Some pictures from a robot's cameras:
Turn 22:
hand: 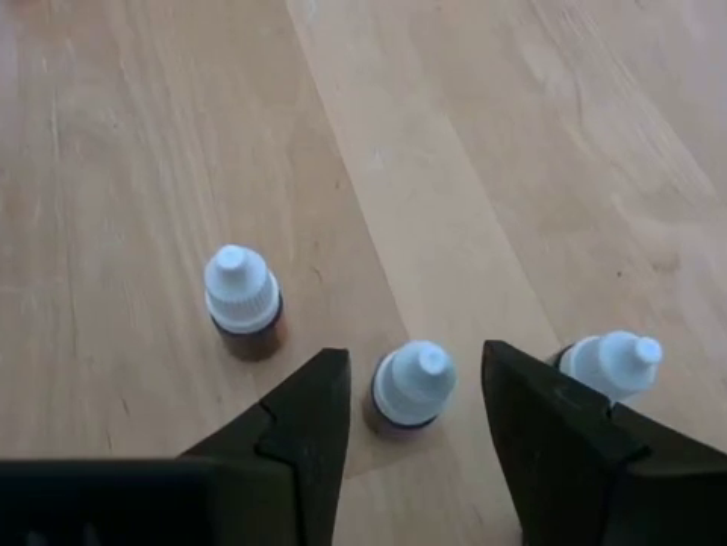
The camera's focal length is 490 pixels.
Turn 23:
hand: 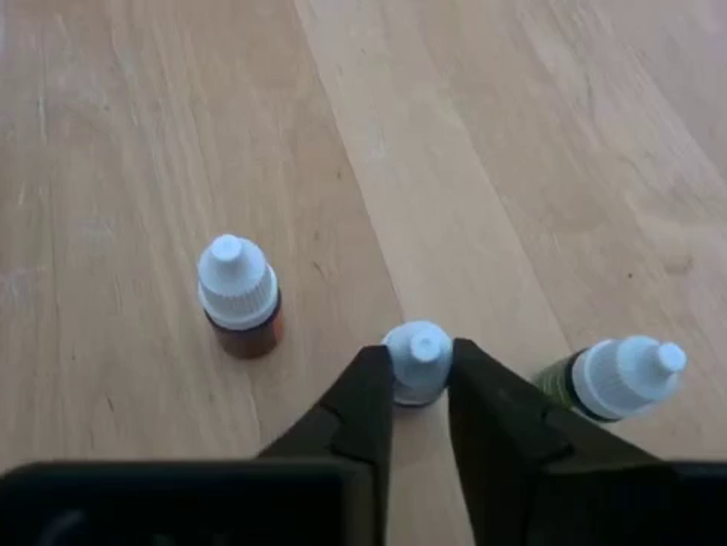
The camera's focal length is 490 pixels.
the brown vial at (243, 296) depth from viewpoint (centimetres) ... 10
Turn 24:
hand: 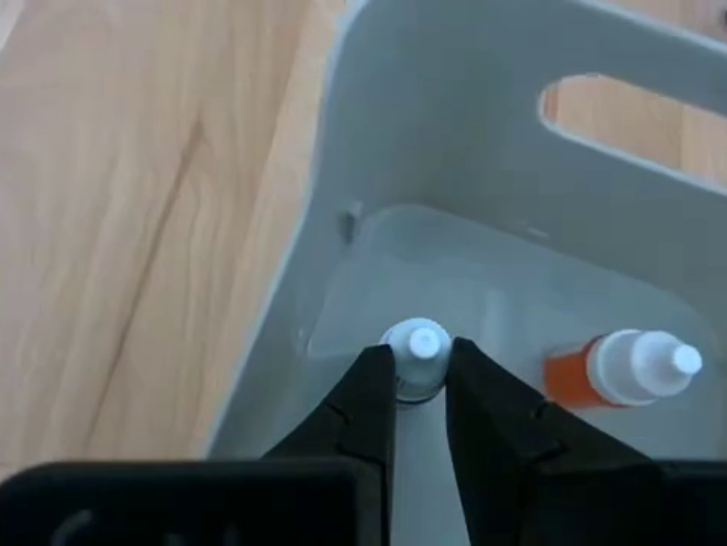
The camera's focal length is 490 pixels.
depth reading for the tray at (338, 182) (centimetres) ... 11
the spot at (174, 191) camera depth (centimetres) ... 14
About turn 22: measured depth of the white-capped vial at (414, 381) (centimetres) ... 10
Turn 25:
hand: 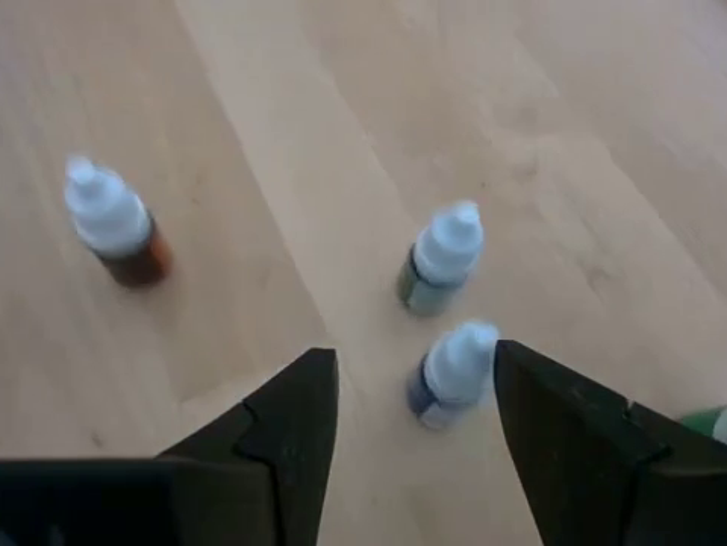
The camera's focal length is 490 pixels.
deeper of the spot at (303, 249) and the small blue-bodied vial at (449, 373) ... spot at (303, 249)
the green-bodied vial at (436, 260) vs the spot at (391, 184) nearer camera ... green-bodied vial at (436, 260)
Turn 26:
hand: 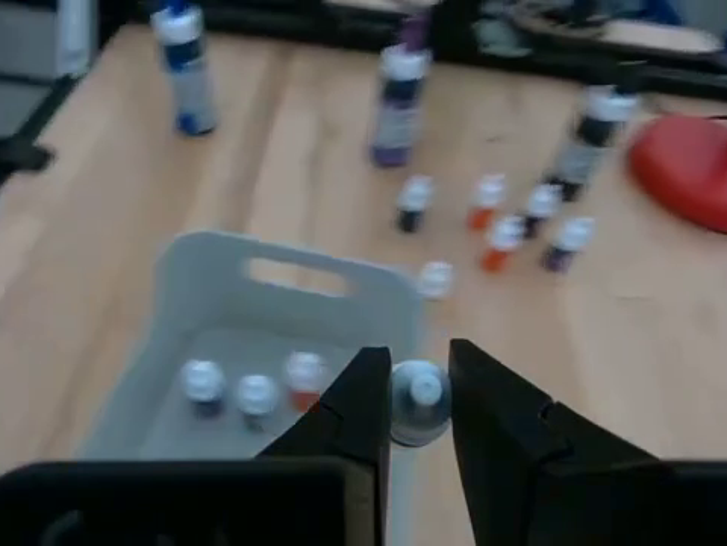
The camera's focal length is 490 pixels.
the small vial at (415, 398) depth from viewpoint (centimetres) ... 9
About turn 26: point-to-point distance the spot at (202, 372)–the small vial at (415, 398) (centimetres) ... 19
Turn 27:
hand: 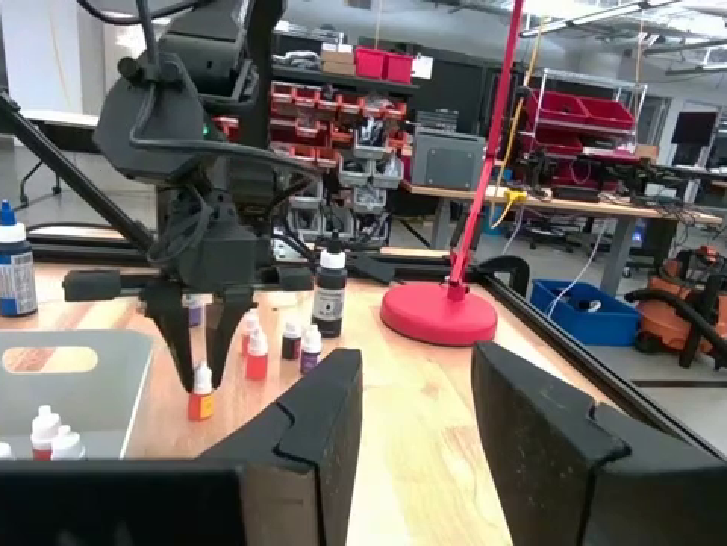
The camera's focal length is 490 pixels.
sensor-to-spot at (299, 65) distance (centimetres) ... 240
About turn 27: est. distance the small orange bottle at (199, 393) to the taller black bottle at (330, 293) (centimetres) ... 19
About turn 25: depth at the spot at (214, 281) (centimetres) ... 15
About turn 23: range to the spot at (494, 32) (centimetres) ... 21
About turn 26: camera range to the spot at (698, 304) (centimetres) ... 36
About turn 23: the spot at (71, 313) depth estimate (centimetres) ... 13
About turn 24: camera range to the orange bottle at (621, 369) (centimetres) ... 10
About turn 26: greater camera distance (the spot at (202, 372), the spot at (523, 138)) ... spot at (523, 138)
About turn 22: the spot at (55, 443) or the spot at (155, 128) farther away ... spot at (155, 128)
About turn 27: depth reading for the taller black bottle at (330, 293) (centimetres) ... 53
